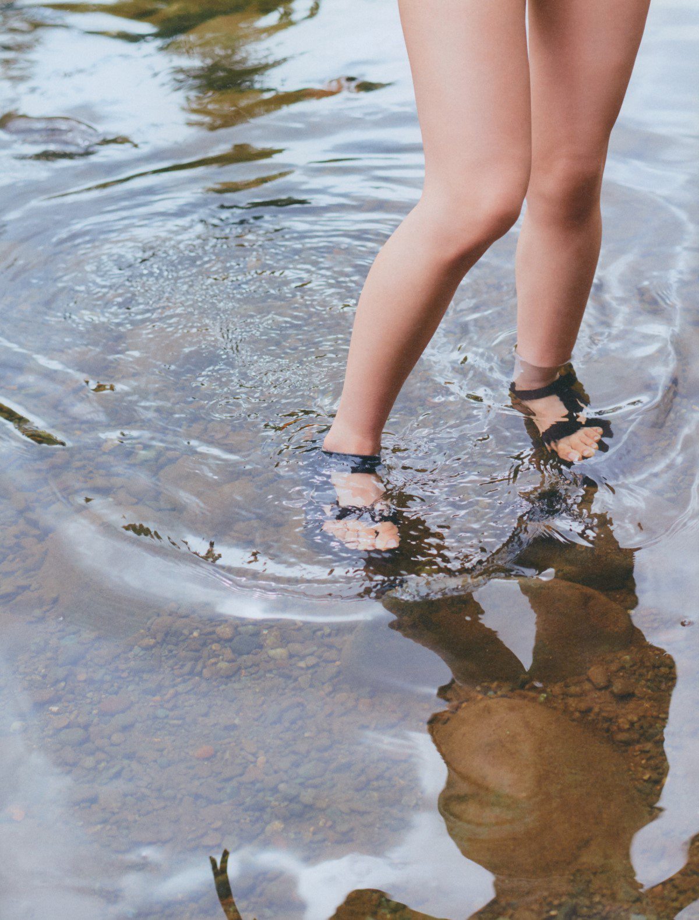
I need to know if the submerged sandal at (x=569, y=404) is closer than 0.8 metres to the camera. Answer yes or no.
no

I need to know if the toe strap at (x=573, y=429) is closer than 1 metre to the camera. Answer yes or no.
no

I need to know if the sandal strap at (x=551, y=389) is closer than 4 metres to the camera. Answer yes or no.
yes

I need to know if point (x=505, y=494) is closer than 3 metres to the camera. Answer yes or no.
yes

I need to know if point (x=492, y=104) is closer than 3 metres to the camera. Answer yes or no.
yes

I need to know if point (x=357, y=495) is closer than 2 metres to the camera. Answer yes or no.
yes

